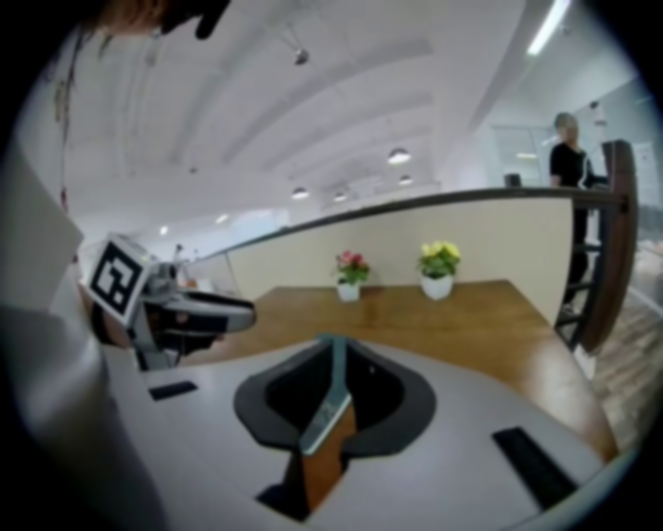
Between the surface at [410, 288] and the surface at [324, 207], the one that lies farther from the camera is the surface at [324, 207].
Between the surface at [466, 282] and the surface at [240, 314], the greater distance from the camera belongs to the surface at [466, 282].
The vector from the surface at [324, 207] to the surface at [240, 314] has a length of 679.8 cm.
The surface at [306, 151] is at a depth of 399.6 cm.
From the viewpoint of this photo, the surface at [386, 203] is 51.2 cm away.
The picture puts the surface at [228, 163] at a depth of 340.2 cm.
